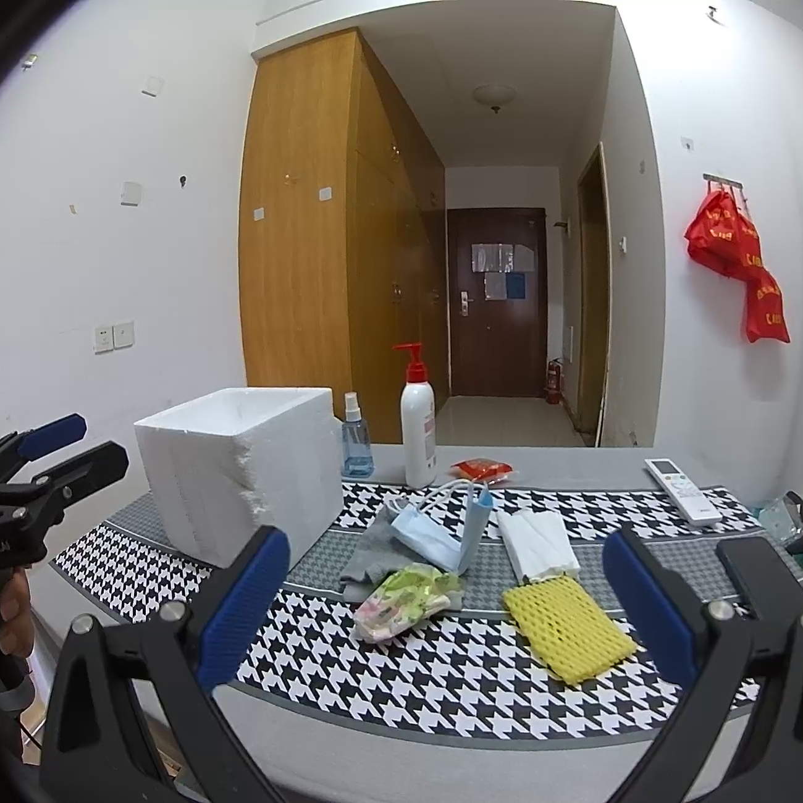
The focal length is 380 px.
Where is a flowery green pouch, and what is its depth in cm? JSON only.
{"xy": [408, 600], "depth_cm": 27.8}
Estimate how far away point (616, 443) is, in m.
1.886
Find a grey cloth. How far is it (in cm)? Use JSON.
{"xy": [371, 556], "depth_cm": 37.1}
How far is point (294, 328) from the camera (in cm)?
158.6
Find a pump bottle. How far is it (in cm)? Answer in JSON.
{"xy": [419, 439], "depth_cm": 51.0}
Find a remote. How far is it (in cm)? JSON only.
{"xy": [683, 491], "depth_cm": 43.3}
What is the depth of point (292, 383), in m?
1.670
